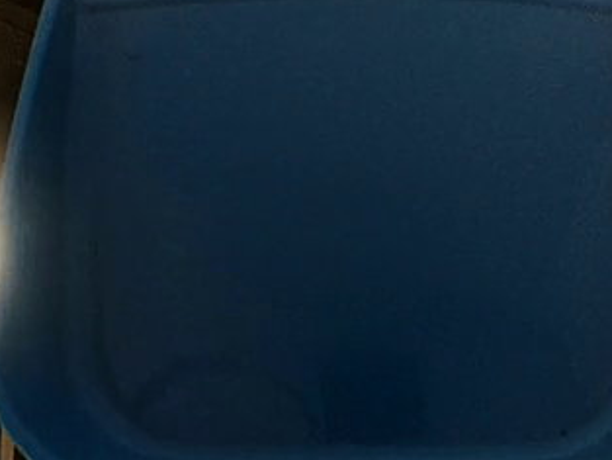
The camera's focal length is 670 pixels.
How far off is the blue plastic dustpan at (354, 239) from whoever took this picture? Report lengths in centimetres. Return JSON.

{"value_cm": 11.3}

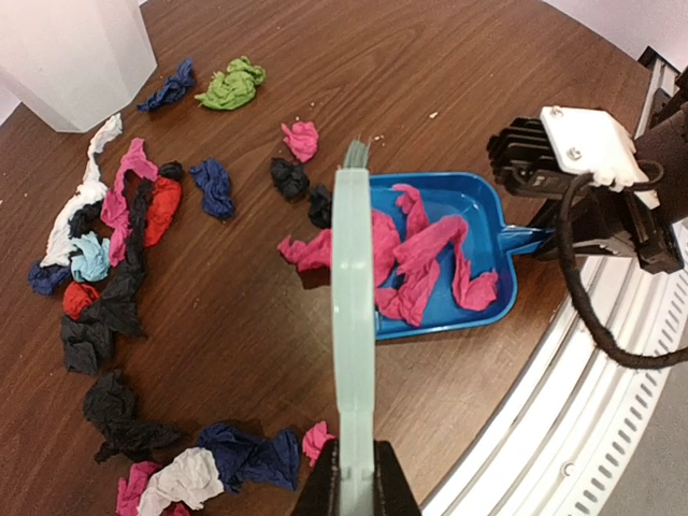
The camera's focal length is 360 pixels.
How far off is the surface at (369, 41) from whoever took this picture? Report lengths in centimetres. Return JSON.

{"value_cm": 34.7}

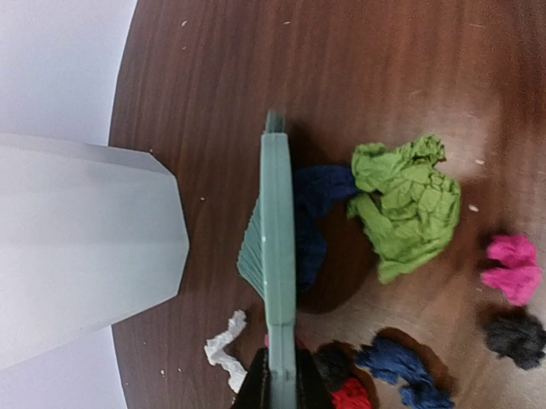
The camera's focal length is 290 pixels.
How far off is the green wad at (403, 209) from whoever took this picture? Report lengths in centimetres. Return JSON.

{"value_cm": 13.1}

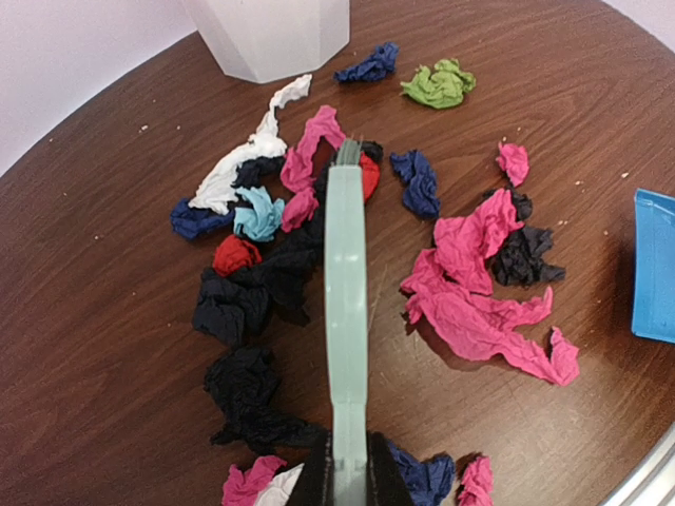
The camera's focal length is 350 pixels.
How far off is the mint-green brush at (346, 285) from whoever took this picture? Report lengths in centimetres. Return JSON.

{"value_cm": 8.3}

